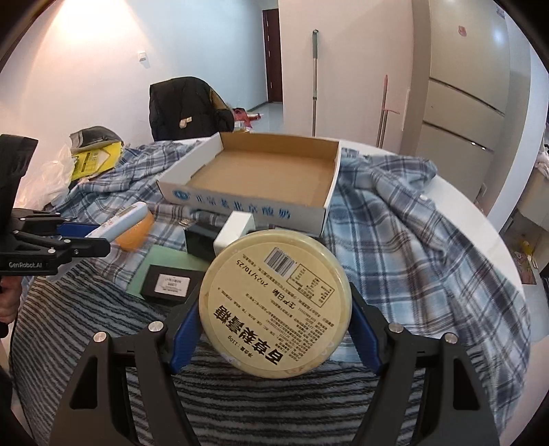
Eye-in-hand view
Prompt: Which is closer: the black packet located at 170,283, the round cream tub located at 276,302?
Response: The round cream tub.

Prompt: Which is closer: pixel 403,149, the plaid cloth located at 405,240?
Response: The plaid cloth located at 405,240.

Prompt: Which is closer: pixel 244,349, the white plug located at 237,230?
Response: Pixel 244,349.

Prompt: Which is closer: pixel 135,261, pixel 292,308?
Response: Pixel 292,308.

